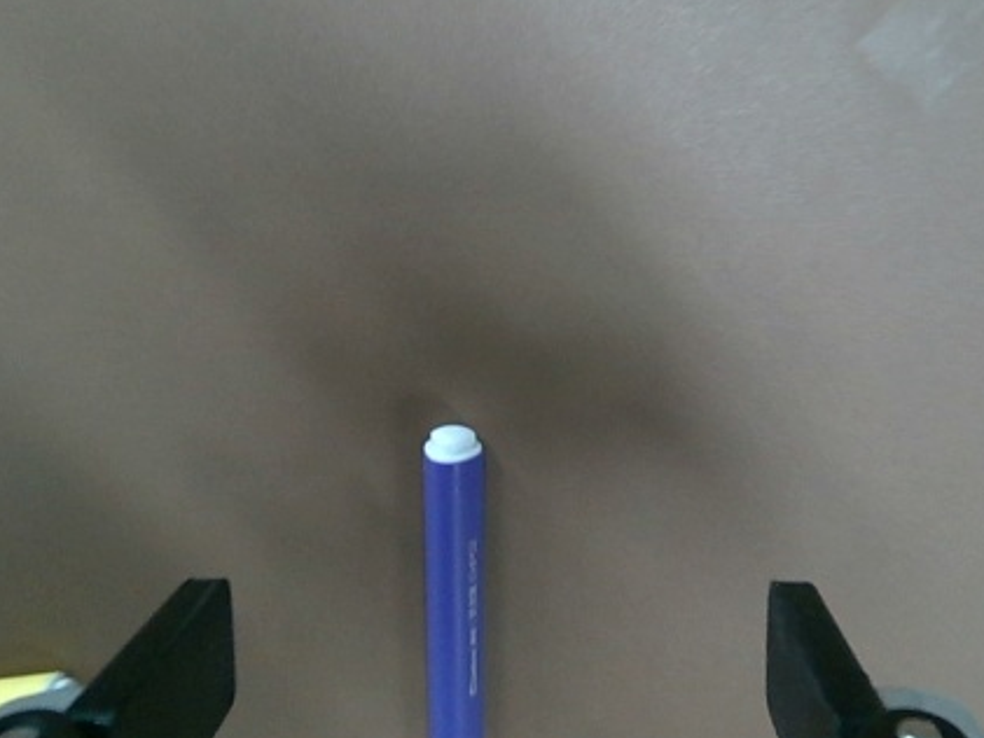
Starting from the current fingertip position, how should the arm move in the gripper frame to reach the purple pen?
Left: 0.7 inches / up: 0.2 inches / forward: 2.9 inches.
